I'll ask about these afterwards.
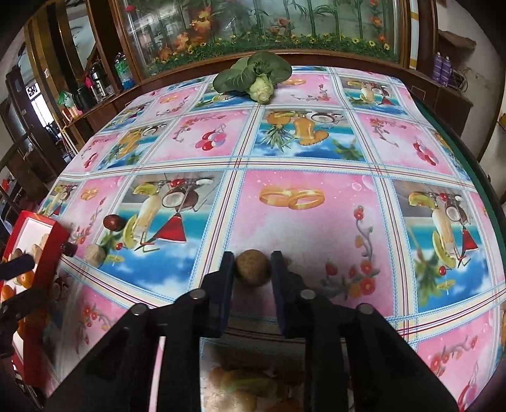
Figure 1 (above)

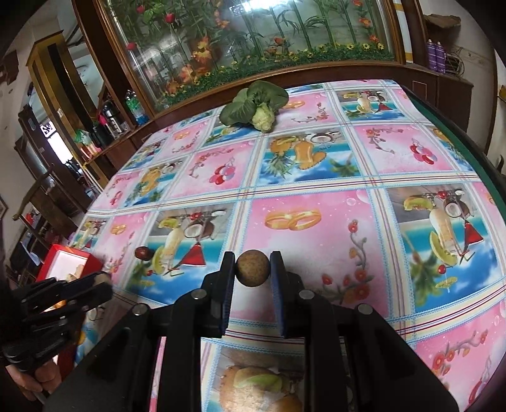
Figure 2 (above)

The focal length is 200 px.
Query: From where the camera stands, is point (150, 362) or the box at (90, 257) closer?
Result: point (150, 362)
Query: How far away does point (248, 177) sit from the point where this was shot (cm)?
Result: 23.7
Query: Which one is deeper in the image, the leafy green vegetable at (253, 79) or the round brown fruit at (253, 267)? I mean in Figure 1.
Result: leafy green vegetable
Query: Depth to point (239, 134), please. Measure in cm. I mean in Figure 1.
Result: 22.2
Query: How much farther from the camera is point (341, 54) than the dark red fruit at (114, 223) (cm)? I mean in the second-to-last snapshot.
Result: 55.0
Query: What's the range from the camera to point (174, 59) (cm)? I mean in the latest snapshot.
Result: 90.9
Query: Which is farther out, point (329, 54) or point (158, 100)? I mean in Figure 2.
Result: point (158, 100)
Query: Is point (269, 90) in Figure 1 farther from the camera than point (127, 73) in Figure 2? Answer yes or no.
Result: No
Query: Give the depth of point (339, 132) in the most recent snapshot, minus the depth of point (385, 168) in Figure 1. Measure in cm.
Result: 9.2
